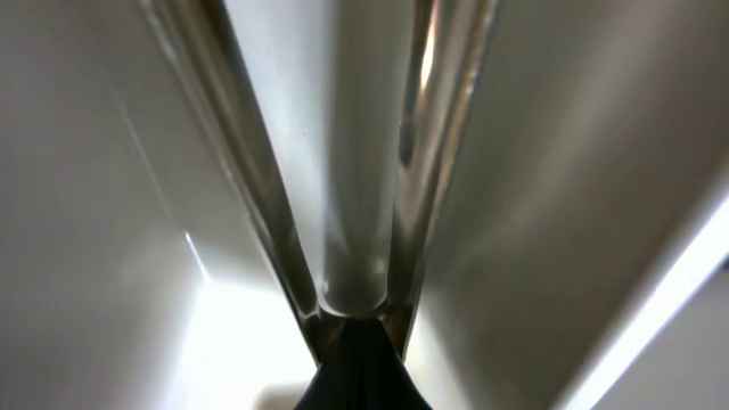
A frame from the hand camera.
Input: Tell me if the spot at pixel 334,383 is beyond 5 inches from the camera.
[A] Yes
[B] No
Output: B
